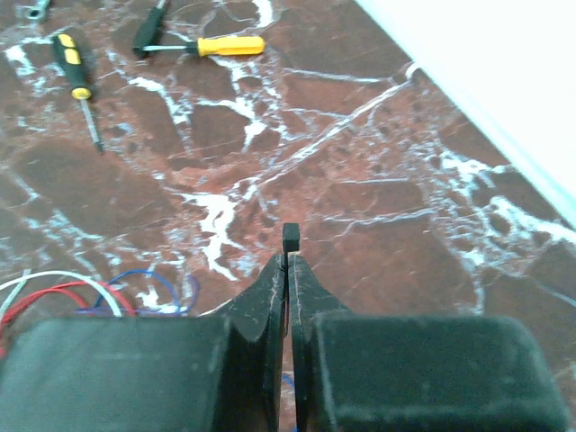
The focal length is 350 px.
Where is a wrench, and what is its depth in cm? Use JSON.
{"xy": [39, 15], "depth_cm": 41.4}
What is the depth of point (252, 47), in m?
0.399
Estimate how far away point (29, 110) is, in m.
0.357
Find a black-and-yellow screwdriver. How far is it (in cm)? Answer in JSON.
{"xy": [67, 53], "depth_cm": 36.3}
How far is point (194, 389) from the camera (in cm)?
3.0
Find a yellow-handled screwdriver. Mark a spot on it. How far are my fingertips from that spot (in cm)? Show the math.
Where the fingertips would meet: pixel (276, 261), depth ≈ 14.9 cm
Yellow-handled screwdriver: pixel (229, 45), depth ≈ 39.5 cm
Ahead = object depth - fingertip depth = 39.5 - 14.9 = 24.6 cm
Right of the fingertips ≈ -6.3 cm
Down from the fingertips ≈ -21.3 cm
Total distance = √(ahead² + right² + down²) = √(24.6² + (-6.3)² + (-21.3)²) = 33.1 cm
